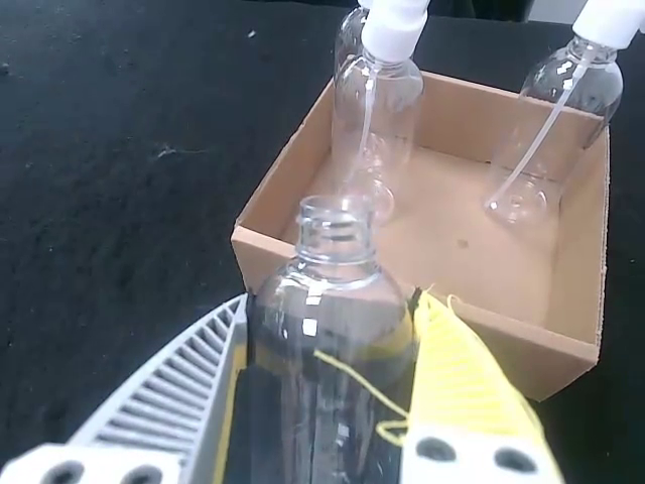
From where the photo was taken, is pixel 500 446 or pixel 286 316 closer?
pixel 500 446

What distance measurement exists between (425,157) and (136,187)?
0.652 ft

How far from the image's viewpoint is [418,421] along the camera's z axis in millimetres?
87

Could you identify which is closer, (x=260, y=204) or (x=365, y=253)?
(x=365, y=253)

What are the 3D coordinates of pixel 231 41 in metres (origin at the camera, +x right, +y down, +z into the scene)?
(-0.072, -0.177, 0.419)

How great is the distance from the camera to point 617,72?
0.665 ft

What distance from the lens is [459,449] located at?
0.074 metres

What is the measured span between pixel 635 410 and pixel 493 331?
9.9 centimetres

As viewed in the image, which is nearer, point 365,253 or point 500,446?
point 500,446

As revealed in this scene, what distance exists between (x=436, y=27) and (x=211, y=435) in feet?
1.442

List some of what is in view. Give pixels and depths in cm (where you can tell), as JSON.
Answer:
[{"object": "clear bottle", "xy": [328, 304]}, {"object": "cardboard box", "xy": [564, 353], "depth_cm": 17.7}]

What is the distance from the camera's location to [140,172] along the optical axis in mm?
318

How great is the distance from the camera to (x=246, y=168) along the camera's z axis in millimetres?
320

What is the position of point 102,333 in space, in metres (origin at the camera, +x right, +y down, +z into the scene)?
(-0.110, 0.052, 0.244)

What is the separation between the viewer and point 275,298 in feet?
0.387

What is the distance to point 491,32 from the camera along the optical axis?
0.425m

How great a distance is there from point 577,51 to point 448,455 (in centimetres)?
19.0

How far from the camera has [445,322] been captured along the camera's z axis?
118 mm
